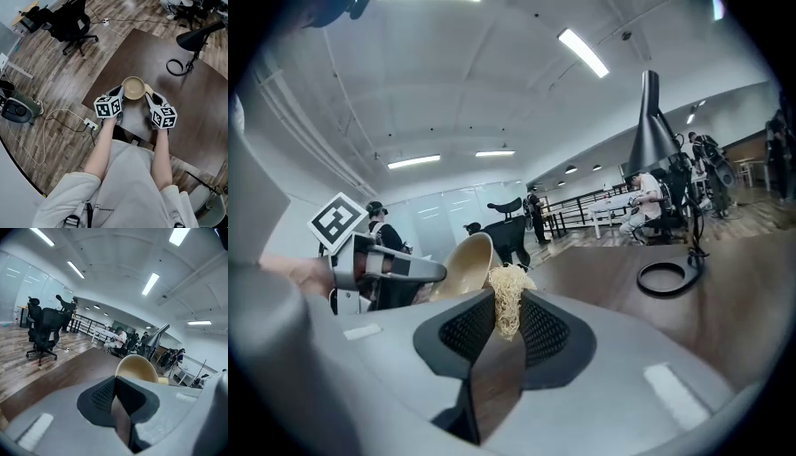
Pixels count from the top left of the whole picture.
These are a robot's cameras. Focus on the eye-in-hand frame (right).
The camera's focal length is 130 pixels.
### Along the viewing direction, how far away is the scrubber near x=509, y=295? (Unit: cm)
The scrubber near x=509, y=295 sits about 9.1 centimetres away.

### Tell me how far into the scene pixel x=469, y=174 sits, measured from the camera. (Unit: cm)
It's about 420.5 centimetres away.

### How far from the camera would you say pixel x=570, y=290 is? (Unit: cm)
It's 34.4 centimetres away.

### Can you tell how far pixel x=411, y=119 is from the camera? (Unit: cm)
Somewhere near 212.2 centimetres.

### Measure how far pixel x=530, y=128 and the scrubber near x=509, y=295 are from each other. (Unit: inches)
approx 193.7 inches

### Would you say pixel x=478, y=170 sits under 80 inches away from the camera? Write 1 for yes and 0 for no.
0

